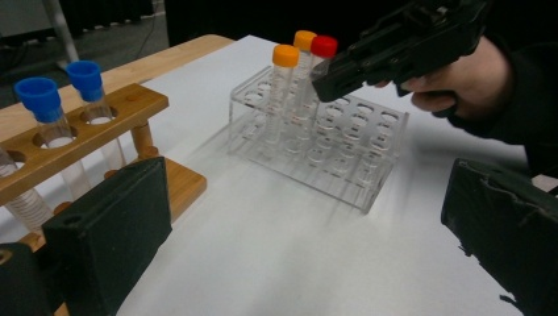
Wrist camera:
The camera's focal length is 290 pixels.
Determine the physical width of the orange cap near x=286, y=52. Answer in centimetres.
2.0 cm

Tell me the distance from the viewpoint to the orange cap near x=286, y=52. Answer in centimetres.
22.3 cm

